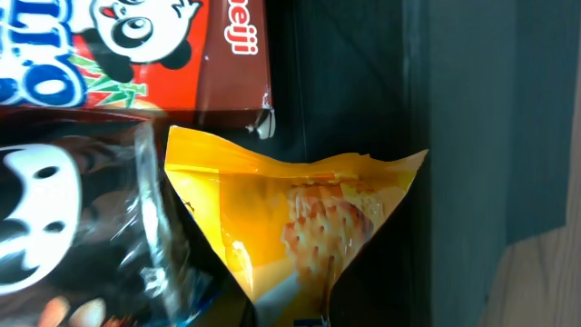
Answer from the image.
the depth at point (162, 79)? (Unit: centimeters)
Roughly 8.5 centimeters.
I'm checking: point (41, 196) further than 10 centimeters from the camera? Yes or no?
No.
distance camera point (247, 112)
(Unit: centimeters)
9.5 centimeters or so.
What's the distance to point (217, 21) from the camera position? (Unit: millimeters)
The depth is 88 millimeters.
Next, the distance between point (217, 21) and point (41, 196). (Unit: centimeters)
That's roughly 6.7 centimeters.
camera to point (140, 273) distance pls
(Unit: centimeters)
8.0 centimeters or so.
